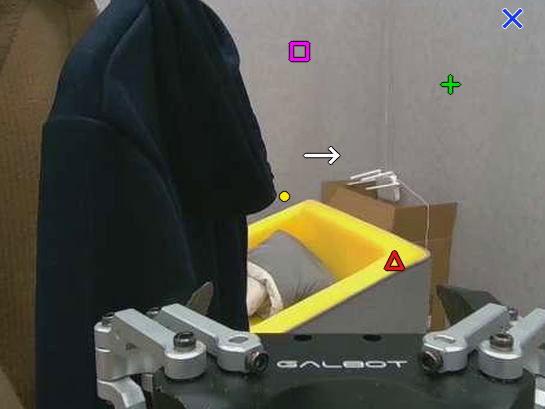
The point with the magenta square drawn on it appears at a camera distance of 2.12 metres.
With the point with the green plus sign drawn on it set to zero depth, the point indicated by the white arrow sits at 0.44 metres.
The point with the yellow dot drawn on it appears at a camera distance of 2.22 metres.
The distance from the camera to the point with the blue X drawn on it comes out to 1.53 metres.
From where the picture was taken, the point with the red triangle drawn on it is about 1.39 metres away.
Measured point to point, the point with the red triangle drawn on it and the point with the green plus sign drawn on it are 0.87 metres apart.
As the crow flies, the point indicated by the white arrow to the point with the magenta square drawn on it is 0.52 metres.
